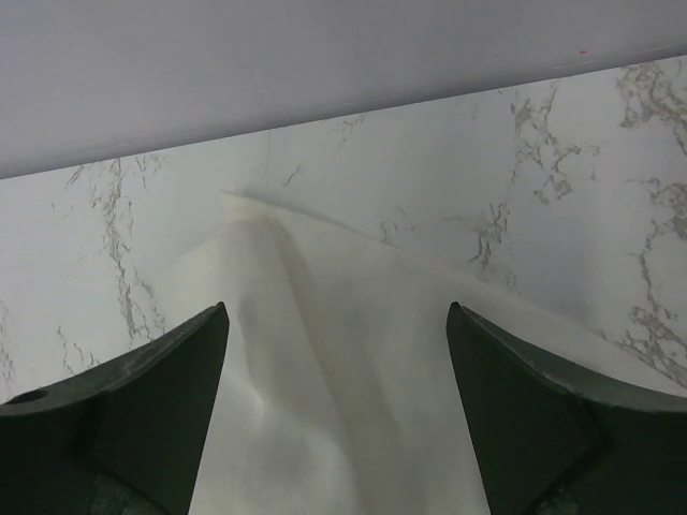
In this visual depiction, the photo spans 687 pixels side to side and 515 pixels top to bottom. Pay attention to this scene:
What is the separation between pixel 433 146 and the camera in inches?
6.72

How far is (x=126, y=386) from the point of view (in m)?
0.08

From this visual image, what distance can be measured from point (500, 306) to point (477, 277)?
0.044 ft

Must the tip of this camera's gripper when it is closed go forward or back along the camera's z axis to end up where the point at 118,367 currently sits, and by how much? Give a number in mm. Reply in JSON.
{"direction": "back", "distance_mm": 58}

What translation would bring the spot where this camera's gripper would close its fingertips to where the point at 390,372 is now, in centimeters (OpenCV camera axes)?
(2.0, 2.3, 1.1)

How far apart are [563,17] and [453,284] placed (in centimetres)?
9.5

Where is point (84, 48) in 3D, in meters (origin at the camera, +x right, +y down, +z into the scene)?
(-0.096, -0.078, 0.155)

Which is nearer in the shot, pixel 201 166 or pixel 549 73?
pixel 549 73

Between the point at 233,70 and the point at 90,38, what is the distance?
0.05m

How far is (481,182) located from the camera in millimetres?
161

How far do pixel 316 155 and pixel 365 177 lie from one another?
28 mm

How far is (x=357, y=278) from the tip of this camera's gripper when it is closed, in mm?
27

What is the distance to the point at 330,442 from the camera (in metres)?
0.16

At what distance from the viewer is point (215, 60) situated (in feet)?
0.52

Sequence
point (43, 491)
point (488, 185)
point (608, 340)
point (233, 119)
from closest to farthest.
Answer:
point (43, 491) → point (608, 340) → point (488, 185) → point (233, 119)

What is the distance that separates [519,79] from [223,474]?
20.3 cm

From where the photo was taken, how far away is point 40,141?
0.23 meters

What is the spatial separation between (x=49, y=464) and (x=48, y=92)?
18.5 centimetres

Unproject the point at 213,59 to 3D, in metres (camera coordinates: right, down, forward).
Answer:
(-0.049, -0.076, 0.159)

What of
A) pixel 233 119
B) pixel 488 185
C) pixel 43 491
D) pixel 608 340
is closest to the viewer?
pixel 43 491

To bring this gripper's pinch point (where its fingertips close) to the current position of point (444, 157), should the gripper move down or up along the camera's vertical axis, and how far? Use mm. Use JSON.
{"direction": "up", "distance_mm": 61}

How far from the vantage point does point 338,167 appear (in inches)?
7.28

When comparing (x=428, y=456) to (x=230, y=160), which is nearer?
(x=428, y=456)

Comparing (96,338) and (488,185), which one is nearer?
(488,185)

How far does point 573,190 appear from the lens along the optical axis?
148 mm

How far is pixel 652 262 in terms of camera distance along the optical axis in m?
0.14

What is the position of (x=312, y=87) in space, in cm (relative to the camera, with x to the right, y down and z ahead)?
(-1.2, -7.2, 17.6)
